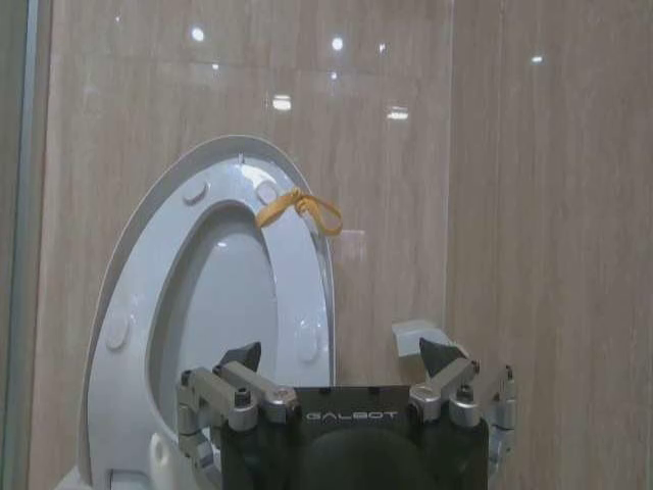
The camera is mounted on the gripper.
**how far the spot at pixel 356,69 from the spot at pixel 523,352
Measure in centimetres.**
Estimated: 64.8 centimetres.

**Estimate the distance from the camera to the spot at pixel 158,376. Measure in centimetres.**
That's 53.8 centimetres.

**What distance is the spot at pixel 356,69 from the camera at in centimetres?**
The camera is 87.6 centimetres from the spot at pixel 356,69.

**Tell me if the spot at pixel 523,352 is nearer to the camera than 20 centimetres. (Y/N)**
N.

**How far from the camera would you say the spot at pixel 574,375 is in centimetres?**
Roughly 39.0 centimetres.

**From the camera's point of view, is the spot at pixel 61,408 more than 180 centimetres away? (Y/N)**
N.

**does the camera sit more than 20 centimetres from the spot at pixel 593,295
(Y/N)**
Y.

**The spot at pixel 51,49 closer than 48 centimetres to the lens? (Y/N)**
N.

